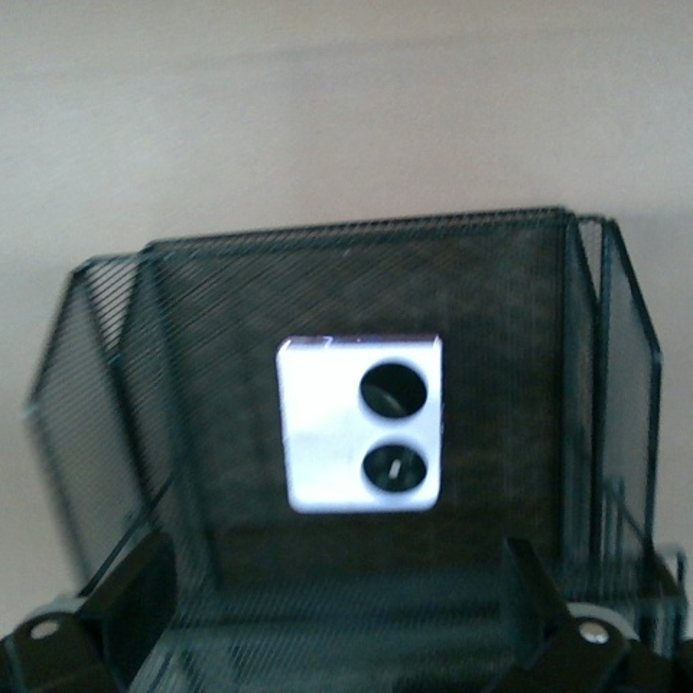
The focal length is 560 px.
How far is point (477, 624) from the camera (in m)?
0.210
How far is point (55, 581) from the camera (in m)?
0.389
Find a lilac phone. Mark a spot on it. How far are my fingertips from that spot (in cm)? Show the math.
Where the fingertips would meet: at (343, 552), depth ≈ 16.4 cm
Lilac phone: at (357, 422), depth ≈ 26.3 cm
Forward = object depth − fingertip depth = 26.3 − 16.4 = 9.9 cm
Right of the fingertips ≈ 0.0 cm
Down from the fingertips ≈ -2.5 cm
Straight-line distance = √(forward² + right² + down²) = √(9.9² + 0.0² + (-2.5)²) = 10.2 cm
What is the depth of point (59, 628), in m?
0.106
